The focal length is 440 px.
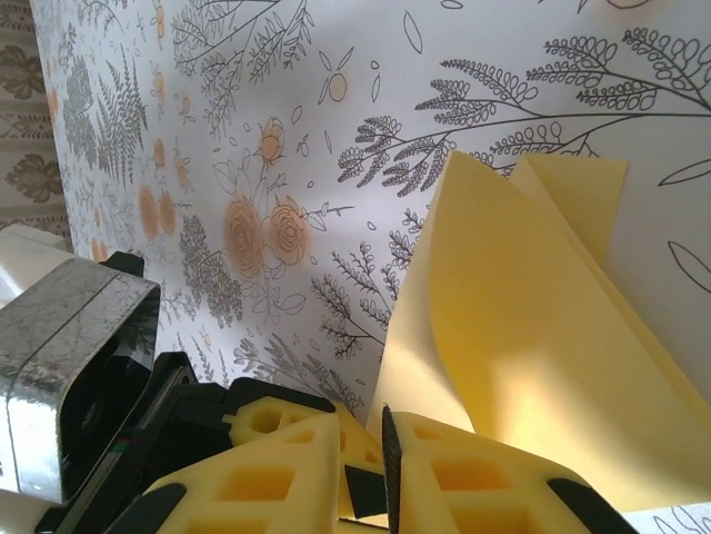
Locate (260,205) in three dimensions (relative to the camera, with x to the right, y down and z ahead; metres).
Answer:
(-0.045, -0.028, 0.199)

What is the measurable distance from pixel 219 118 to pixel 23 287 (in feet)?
0.467

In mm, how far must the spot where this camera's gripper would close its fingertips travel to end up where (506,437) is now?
41

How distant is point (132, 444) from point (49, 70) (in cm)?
56.9

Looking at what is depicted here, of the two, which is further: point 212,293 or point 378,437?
point 212,293

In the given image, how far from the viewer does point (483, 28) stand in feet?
0.347

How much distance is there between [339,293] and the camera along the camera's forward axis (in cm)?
16.6

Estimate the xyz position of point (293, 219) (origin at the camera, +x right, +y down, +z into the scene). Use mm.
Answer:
(-27, -20, 181)

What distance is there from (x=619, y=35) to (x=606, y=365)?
0.067 metres

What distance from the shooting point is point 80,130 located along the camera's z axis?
450mm

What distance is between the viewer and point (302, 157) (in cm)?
16.9

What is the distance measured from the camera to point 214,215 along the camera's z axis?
237mm

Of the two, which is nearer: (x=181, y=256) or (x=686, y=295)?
(x=686, y=295)

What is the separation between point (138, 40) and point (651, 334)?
325 millimetres

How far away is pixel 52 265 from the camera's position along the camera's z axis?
0.104 m

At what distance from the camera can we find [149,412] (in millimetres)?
153

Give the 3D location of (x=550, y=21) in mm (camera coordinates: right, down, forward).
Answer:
(42, -54, 94)

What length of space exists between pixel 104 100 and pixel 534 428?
1.333ft

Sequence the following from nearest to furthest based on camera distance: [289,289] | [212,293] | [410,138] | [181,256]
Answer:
[410,138], [289,289], [212,293], [181,256]

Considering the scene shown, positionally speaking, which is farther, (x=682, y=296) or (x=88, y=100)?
(x=88, y=100)

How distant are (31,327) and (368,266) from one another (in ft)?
0.313

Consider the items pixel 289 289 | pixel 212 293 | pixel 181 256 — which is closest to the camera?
pixel 289 289

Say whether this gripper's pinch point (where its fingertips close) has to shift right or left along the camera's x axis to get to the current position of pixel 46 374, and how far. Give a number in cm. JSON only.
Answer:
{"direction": "left", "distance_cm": 6.4}

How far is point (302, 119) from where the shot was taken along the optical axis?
0.165 meters

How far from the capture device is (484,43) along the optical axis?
10.6 cm

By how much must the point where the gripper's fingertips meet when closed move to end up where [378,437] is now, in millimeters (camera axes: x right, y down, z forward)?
(6, 25, 59)

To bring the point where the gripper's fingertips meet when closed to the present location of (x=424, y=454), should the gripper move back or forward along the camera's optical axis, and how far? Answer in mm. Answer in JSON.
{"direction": "back", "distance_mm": 23}
